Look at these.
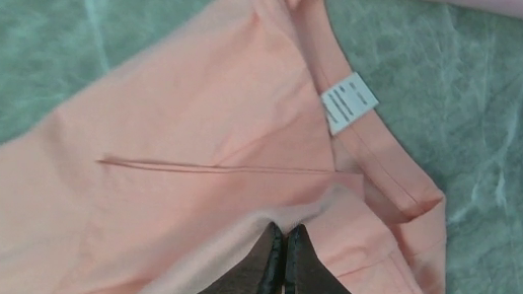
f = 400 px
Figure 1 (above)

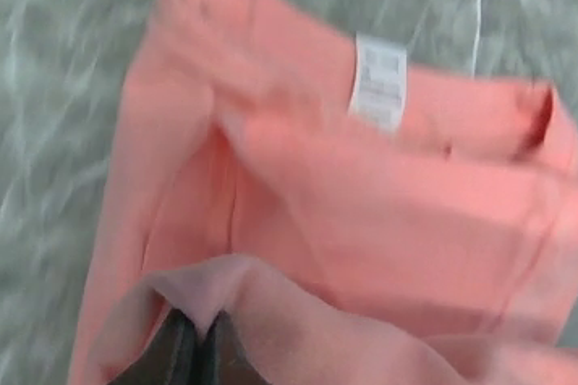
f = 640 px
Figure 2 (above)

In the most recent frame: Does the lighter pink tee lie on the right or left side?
Right
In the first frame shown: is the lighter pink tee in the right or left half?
Left
